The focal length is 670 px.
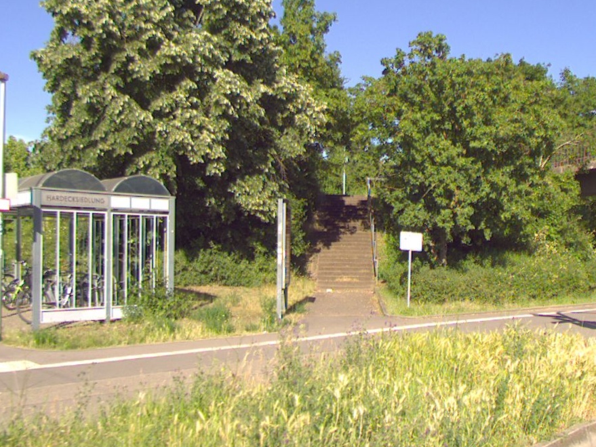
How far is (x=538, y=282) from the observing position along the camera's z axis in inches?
807

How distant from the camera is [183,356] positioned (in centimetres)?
1013

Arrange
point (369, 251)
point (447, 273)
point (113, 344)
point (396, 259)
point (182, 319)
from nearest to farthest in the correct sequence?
point (113, 344)
point (182, 319)
point (447, 273)
point (396, 259)
point (369, 251)

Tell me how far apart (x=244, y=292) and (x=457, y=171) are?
6.75m

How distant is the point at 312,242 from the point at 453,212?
27.7ft

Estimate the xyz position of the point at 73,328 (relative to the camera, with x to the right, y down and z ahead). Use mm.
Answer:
(-4156, 1886, 12688)

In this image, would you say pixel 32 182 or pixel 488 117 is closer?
pixel 32 182

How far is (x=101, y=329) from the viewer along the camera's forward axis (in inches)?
501

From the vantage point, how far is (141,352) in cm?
1057

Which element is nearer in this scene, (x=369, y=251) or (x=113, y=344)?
(x=113, y=344)

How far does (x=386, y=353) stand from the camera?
6458 millimetres

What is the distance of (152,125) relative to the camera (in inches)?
692

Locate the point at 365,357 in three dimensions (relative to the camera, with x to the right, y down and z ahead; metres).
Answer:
(0.73, 1.38, 7.15)

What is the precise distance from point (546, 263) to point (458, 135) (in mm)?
4997

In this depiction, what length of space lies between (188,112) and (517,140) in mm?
9015

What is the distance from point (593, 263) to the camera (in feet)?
75.8

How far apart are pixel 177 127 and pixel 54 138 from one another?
10.9ft

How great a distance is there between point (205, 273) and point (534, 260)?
1022 cm

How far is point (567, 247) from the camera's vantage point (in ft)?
75.6

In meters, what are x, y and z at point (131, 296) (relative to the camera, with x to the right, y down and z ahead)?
(-3.39, 1.45, 13.97)

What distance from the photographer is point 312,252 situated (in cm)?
2597

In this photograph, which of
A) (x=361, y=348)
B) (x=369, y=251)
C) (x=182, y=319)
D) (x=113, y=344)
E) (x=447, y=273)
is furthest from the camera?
(x=369, y=251)

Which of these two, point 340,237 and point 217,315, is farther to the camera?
point 340,237
